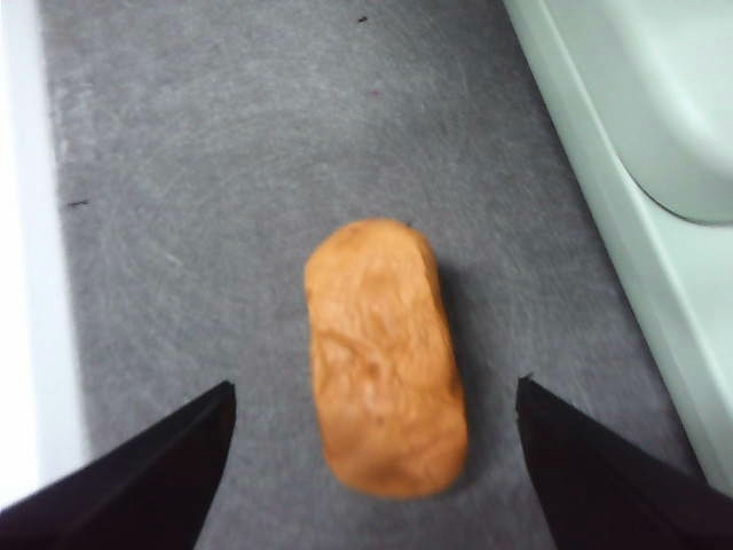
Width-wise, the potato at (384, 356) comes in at 1.8 inches.
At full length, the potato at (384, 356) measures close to 3.7 inches.
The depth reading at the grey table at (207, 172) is 9.1 inches.
